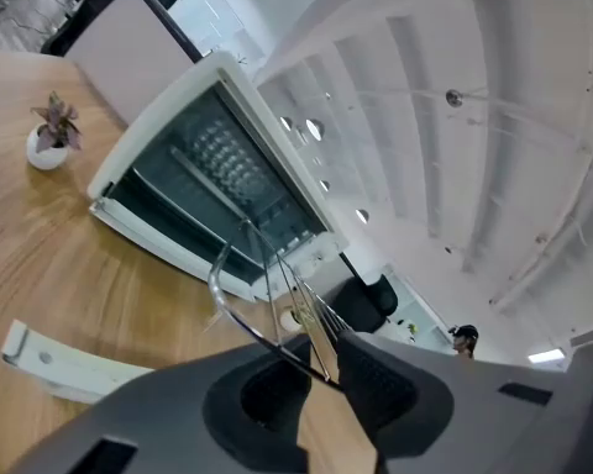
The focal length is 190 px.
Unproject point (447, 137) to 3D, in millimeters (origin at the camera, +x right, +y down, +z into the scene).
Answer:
(2470, -1711, 2302)

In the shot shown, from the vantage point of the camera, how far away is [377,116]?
3.427 metres

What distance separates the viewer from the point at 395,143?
354.4cm

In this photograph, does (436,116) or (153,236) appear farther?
(436,116)

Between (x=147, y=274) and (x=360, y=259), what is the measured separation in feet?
20.563

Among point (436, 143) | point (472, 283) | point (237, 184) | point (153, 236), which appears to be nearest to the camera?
point (153, 236)

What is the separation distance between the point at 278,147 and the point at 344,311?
1.057 m

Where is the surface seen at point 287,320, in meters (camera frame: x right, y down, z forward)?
(-0.027, 0.212, 0.451)

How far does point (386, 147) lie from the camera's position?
3892 millimetres

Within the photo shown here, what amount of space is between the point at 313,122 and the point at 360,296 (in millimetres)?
3953

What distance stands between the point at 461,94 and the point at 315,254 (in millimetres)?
2228

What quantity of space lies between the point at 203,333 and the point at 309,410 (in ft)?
0.864

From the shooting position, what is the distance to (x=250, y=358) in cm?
6.6

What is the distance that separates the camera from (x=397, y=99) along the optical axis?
2672mm

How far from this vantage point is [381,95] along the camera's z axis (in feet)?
9.545

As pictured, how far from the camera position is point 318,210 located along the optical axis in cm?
32.6

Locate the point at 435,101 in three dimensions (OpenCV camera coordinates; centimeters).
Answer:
(209.6, -216.8, 206.0)

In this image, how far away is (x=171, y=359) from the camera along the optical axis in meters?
0.178

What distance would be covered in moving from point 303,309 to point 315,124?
427.9 centimetres

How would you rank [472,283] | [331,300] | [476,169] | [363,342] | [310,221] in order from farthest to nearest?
[472,283] → [476,169] → [331,300] → [310,221] → [363,342]

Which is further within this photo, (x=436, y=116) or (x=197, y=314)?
(x=436, y=116)

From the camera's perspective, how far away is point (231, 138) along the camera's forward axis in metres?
0.418

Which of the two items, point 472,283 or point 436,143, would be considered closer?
point 436,143
